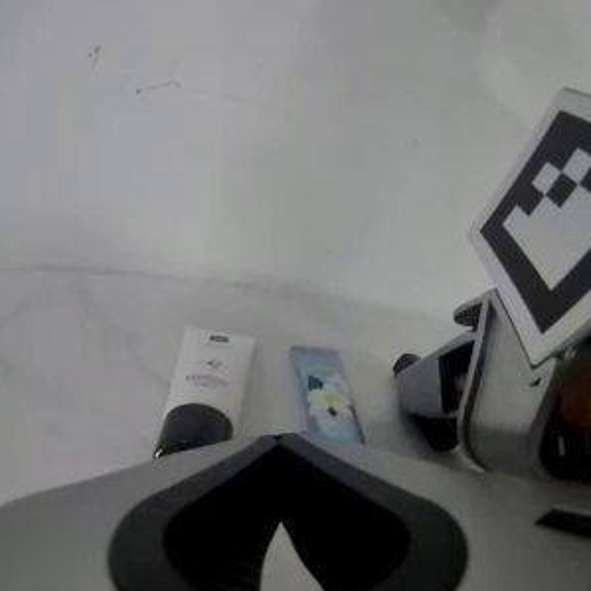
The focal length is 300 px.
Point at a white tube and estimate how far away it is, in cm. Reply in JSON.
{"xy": [202, 382], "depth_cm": 14.3}
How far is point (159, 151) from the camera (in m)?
0.257
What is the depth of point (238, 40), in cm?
21.4
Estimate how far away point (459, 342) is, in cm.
11.1
